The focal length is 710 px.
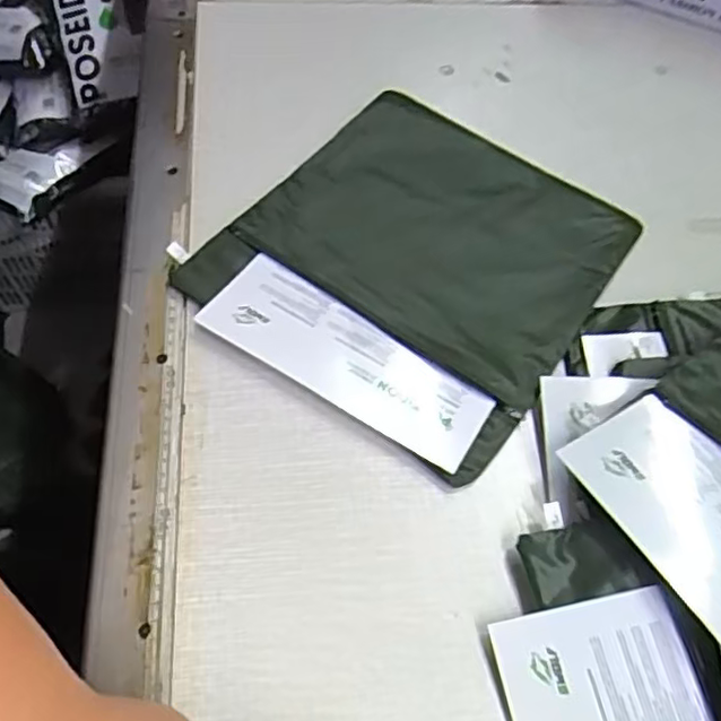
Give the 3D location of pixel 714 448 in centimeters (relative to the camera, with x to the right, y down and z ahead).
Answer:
(22.2, 5.5, 44.3)

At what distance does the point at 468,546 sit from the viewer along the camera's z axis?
0.444 metres

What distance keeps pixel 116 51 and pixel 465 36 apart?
24.80 inches

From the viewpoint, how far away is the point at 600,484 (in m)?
0.438

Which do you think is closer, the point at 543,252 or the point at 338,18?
the point at 543,252

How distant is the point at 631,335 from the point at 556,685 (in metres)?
0.255

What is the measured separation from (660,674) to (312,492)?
0.223m

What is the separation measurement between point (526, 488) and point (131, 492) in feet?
0.830

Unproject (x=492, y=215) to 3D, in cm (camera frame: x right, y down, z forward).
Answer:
(11.0, -12.2, 59.3)

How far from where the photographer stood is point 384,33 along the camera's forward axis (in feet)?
2.316

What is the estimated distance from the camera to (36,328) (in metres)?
1.454

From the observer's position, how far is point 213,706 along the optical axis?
382 mm

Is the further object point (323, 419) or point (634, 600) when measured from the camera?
point (323, 419)

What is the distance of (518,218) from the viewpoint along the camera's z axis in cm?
59.7

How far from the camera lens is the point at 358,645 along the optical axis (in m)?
0.404

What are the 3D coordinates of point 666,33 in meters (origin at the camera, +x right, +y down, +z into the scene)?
(0.334, -0.357, 0.772)

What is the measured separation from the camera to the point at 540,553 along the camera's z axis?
1.405 ft

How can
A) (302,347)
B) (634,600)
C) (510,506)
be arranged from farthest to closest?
(302,347) > (510,506) > (634,600)

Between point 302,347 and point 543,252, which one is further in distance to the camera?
point 543,252

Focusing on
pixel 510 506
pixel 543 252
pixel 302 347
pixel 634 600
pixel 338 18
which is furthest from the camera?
pixel 338 18

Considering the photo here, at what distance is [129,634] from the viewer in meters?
0.399

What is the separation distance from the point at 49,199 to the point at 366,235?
719 millimetres

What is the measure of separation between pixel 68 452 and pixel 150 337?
2.395 ft
